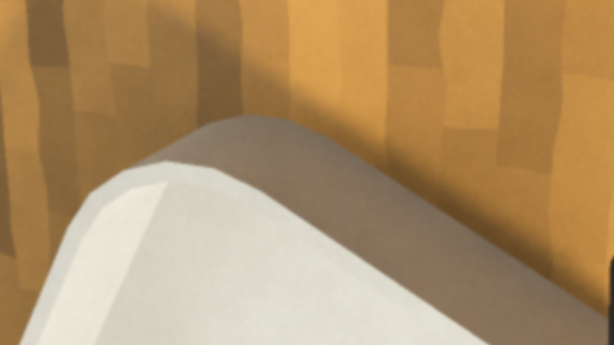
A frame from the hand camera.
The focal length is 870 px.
pixel (111, 131) side relative to gripper (left/right) ... Left.
remaining end effector advance to pixel (111, 131) ... 132 mm.
